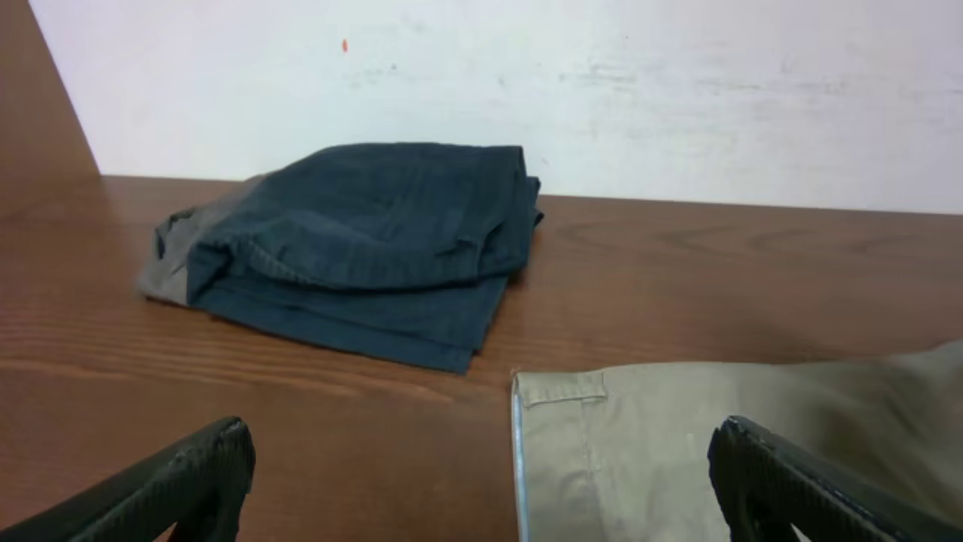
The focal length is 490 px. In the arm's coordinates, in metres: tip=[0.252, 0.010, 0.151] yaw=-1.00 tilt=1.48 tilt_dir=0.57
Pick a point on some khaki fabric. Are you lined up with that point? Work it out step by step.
Khaki fabric: at (617, 423)
Spot straight below the gripper: below the picture
Error right in the picture ≈ 0.089 m
Error up in the picture ≈ 0.146 m
Picture right, in the arm's axes = (cos(yaw), sin(yaw)) = (cos(-1.00), sin(-1.00)) = (0.540, -0.841)
Picture up, in the arm's axes = (-sin(yaw), cos(yaw)) = (0.841, 0.540)
Move = error right · picture right + error up · picture up = 0.089 · (0.540, -0.841) + 0.146 · (0.841, 0.540) = (0.171, 0.004) m
Target = tip + move = (0.252, 0.010) + (0.171, 0.004) = (0.423, 0.014) m
Length of the move = √(0.171² + 0.004²) = 0.171 m
Lined up (within 0.02 m)? 0.171 ≥ 0.02, so no
